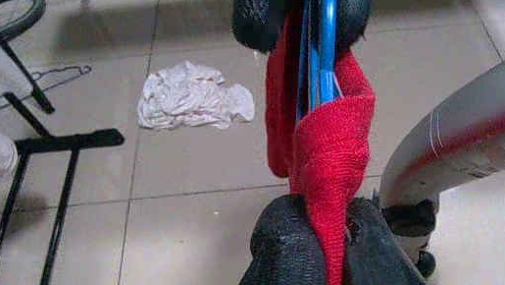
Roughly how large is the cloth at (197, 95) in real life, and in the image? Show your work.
True size ≈ 33.8 cm
Edge pixels: (141, 95), (251, 95)
Apparent size = 251 - 141 = 110 px
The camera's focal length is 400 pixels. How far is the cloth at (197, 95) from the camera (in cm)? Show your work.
Distance from the camera = focal length × true size / apparent size = 400 × 33.8 / 110 = 122.9 cm
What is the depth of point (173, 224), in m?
1.011
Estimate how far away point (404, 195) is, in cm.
56.1
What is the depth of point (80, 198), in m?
1.058
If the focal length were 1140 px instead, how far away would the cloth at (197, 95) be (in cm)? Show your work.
Distance from the camera = focal length × true size / apparent size = 1140 × 33.8 / 110 = 350.3 cm
